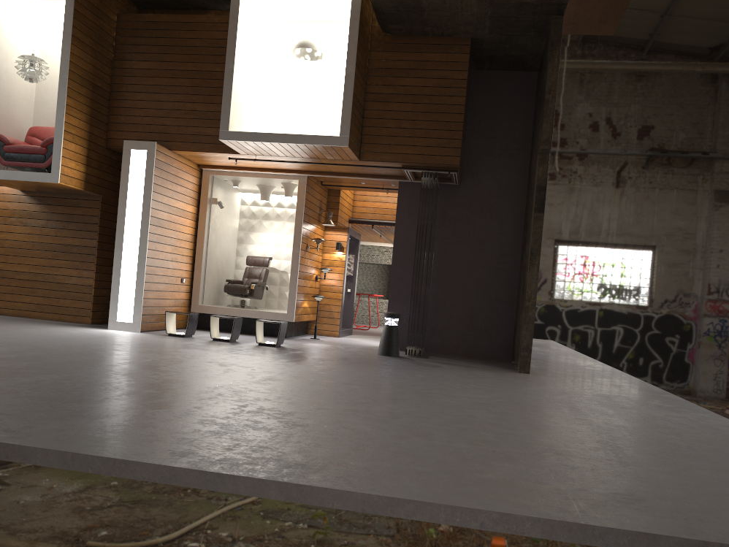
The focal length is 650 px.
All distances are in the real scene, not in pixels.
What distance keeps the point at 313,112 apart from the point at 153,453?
8.96 m

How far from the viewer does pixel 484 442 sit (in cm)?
427

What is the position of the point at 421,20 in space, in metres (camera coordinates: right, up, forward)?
(0.85, 3.76, 9.83)

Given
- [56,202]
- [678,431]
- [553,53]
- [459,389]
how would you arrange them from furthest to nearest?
[56,202] > [553,53] > [459,389] > [678,431]

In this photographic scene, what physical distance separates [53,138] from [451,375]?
7.17 metres

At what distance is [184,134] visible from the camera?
36.1 feet

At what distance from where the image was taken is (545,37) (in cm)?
1002

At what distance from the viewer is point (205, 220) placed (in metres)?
12.2

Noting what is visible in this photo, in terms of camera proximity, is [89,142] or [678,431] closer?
[678,431]

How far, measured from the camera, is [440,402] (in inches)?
230

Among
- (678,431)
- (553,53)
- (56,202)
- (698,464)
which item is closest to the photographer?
(698,464)

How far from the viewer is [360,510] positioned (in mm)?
2941

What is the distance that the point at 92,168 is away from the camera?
10.9 meters

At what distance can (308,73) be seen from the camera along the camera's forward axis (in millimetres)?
11497

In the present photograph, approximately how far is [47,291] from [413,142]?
268 inches

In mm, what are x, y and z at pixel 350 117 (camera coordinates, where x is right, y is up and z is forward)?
(-207, 2264, 9553)

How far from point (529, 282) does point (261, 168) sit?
5.38m

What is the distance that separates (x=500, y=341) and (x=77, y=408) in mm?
8268

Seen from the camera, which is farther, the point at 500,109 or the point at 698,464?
the point at 500,109

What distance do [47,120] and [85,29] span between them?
6.29ft

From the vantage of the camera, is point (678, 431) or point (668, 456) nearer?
point (668, 456)

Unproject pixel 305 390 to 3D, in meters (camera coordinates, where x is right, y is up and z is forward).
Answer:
(-0.54, -1.07, 5.88)

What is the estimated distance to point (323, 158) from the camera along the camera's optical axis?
34.7 ft
